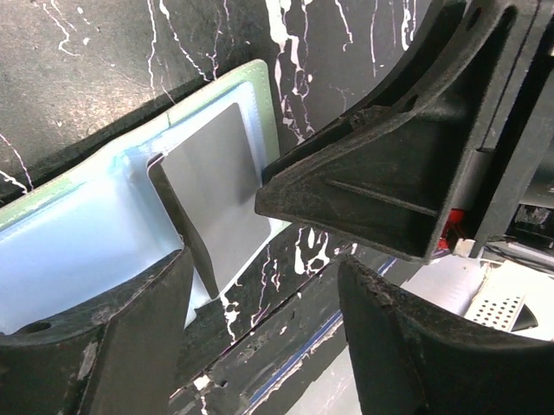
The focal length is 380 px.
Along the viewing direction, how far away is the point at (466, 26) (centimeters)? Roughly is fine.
13 centimeters
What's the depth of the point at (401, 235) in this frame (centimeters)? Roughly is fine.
16 centimeters
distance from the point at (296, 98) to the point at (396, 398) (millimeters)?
169 millimeters
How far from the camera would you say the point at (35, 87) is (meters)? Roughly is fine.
0.12 meters
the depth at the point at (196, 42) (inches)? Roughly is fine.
6 inches
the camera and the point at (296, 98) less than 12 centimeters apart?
no
